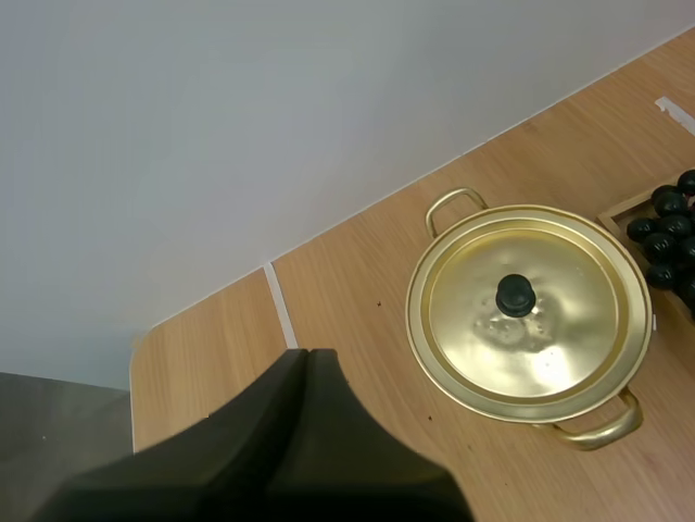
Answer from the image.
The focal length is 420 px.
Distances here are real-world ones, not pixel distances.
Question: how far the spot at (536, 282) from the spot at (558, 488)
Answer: 15.8 cm

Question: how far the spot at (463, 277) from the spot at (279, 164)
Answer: 19.9 cm

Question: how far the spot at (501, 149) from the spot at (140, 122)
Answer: 35.6 cm

